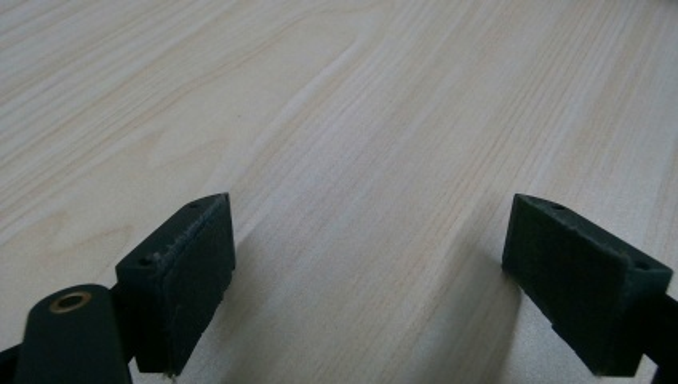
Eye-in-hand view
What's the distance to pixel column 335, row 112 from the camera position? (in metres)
0.130 m
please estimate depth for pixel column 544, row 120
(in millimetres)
128 mm
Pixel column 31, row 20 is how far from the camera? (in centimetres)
15.7 cm
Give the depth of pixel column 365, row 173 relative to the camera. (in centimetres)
11.8 cm
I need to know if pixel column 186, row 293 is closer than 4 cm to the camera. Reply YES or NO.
NO
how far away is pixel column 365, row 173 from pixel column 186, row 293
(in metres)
0.069 m
